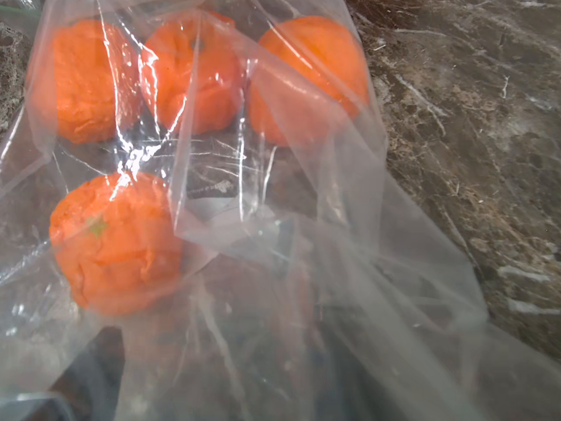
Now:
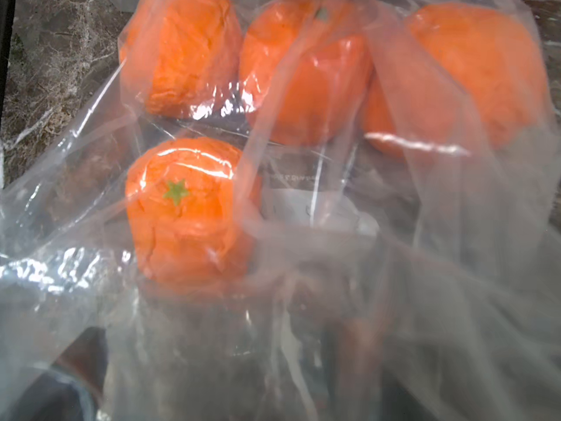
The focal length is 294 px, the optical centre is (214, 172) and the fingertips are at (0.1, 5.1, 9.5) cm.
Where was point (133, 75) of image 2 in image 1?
[39, 120]
